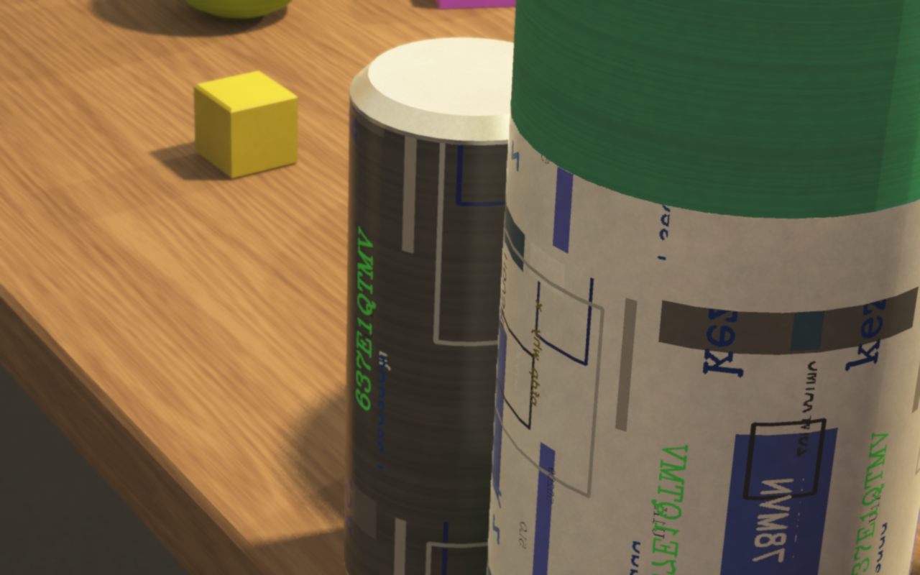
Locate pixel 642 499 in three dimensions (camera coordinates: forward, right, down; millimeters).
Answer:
(403, 34, 39)

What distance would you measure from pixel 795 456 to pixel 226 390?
25.5cm

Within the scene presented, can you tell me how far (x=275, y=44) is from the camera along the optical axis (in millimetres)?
850

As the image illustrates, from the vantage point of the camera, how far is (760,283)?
377 mm

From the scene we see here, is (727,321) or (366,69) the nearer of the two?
(727,321)

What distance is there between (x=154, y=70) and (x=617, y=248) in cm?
46.9

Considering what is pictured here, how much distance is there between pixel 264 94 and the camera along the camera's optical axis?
0.739 meters

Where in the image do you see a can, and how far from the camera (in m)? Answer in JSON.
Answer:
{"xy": [424, 304], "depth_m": 0.477}

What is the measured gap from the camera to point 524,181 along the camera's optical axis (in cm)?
40.0

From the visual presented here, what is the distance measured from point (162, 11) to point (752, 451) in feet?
1.749

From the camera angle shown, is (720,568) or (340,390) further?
(340,390)

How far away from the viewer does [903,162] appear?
37.4cm

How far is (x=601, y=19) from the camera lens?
36.7cm

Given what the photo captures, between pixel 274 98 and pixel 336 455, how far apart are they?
0.615 feet

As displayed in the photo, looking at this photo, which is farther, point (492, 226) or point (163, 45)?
point (163, 45)

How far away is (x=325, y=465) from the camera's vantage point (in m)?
0.583

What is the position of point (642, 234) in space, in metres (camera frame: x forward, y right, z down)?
(0.379, 0.032, -0.009)

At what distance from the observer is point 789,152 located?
0.366 meters
